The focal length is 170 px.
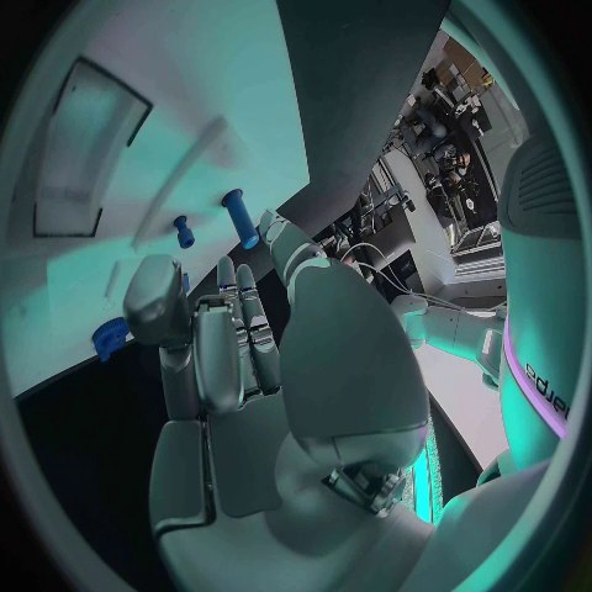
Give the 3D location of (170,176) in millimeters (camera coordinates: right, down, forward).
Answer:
(-76, -59, 77)

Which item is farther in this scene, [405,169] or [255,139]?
[405,169]

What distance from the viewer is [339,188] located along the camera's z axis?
0.316 metres

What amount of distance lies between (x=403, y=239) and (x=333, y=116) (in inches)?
57.99

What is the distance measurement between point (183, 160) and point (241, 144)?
0.136 feet

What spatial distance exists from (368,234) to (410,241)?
15.31 inches

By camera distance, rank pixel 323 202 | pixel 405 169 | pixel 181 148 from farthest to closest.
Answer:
pixel 405 169 → pixel 323 202 → pixel 181 148

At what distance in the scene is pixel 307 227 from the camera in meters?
0.437

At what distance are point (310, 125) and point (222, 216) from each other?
0.109m

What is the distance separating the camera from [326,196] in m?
0.317

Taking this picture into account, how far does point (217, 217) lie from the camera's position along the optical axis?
14.6cm

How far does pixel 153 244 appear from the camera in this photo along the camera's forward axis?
0.355 feet

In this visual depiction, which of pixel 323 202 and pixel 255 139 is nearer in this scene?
pixel 255 139

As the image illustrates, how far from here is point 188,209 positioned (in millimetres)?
108

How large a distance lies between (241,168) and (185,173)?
0.046 m

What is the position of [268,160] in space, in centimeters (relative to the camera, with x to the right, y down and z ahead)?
(-2.1, -9.6, 12.9)

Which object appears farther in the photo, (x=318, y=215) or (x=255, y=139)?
(x=318, y=215)

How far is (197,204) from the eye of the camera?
0.111 m

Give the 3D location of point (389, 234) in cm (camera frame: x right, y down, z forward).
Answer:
(85.4, -42.5, 127.2)

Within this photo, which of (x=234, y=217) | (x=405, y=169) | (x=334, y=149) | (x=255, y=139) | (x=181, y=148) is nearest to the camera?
(x=181, y=148)

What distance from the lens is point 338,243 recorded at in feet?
5.093

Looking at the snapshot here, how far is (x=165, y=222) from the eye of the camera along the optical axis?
101 mm

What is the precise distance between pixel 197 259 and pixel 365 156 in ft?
0.994
